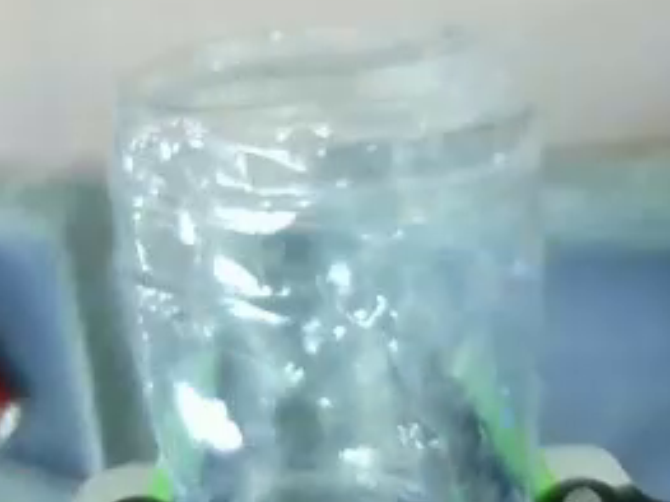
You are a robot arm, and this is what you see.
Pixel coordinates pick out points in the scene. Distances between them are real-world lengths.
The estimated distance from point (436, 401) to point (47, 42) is 0.396 meters.
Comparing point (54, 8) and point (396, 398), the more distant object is point (54, 8).
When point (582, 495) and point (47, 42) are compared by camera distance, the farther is point (47, 42).
